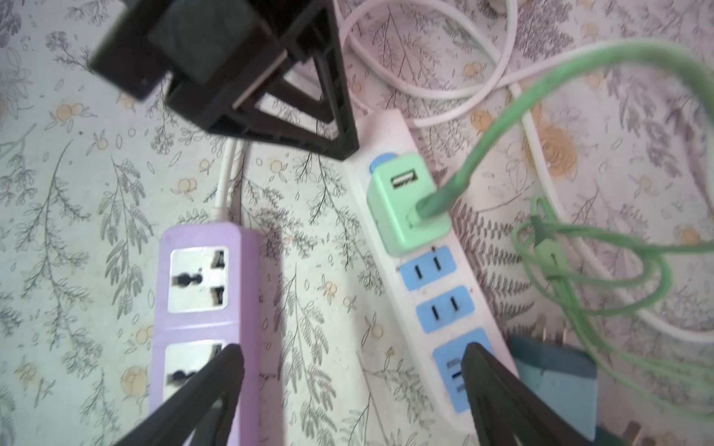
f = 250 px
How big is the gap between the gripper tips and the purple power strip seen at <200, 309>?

0.101 m

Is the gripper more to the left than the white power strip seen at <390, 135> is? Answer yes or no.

Yes

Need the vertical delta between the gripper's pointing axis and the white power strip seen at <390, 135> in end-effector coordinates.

0.059 m up

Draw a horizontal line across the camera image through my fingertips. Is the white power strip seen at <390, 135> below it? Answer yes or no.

No

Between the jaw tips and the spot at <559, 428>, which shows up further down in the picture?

The spot at <559, 428>

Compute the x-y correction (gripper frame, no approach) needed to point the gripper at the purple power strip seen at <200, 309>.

0.089 m left; 0.020 m down

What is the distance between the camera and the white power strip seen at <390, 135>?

0.174 m

